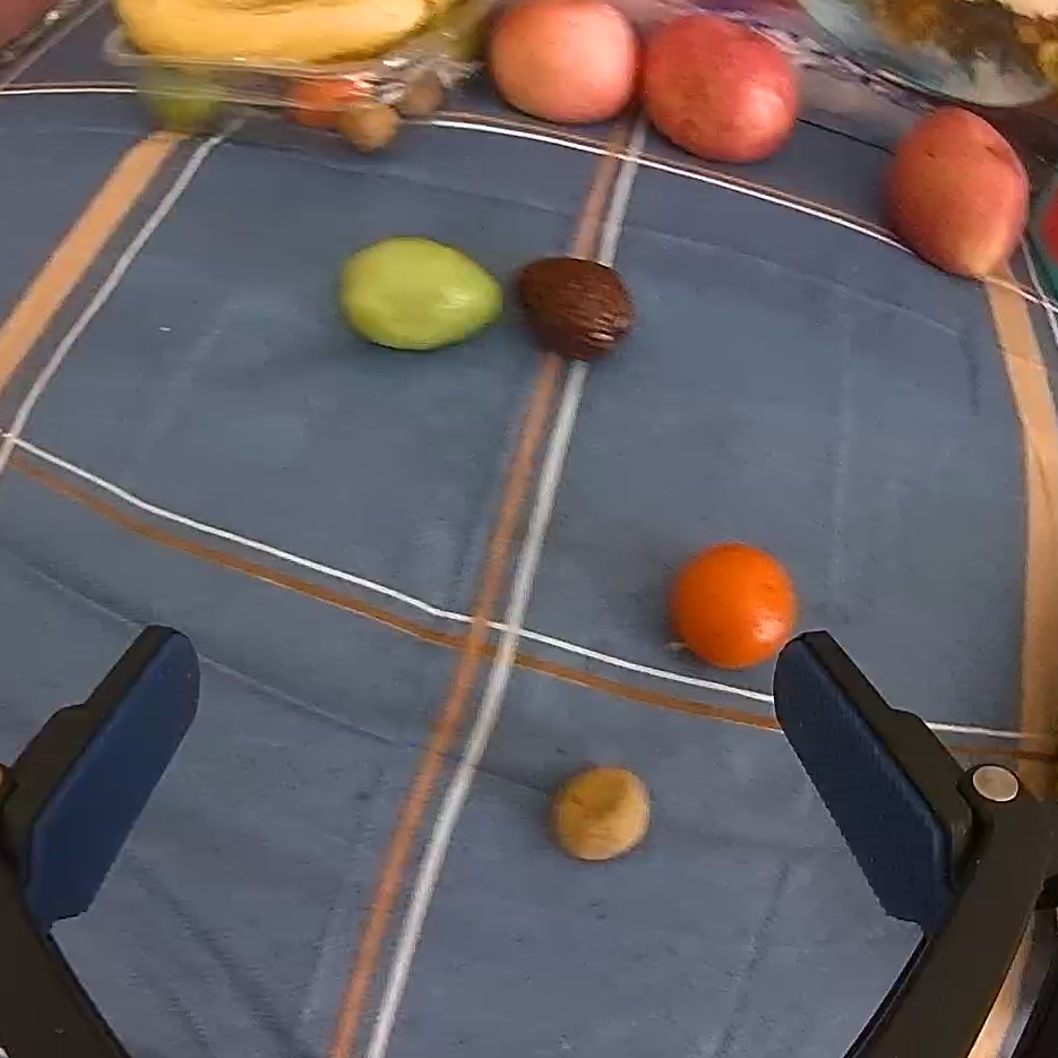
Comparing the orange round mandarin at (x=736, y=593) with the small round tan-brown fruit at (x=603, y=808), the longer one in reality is the orange round mandarin.
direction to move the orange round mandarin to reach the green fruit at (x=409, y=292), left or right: left
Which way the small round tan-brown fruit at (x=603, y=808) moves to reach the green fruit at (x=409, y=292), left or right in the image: left.
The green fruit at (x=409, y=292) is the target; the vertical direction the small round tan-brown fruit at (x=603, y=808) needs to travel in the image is up.
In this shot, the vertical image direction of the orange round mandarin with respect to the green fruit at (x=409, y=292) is down.
